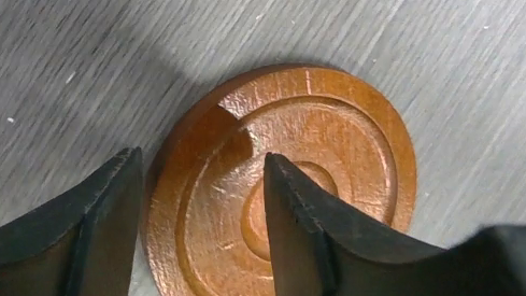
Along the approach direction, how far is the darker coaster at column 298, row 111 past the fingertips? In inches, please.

Approx. 0.8 inches.

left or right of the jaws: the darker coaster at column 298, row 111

I'm going with right.

